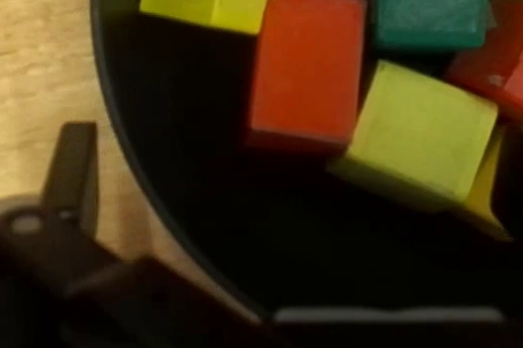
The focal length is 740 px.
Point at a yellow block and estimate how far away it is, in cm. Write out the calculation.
Pixel: (422, 132)
Edge pixels: (359, 116), (478, 166)
Span in the image = sqrt((478 - 359)^2 + (166 - 116)^2) = 129 px
Actual span: about 3.3 cm
Distance = focal length * actual span / span in the image = 740 * 3.3 / 129 = 18.9 cm
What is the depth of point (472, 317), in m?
0.096
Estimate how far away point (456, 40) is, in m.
0.185
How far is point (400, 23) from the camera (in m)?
0.186
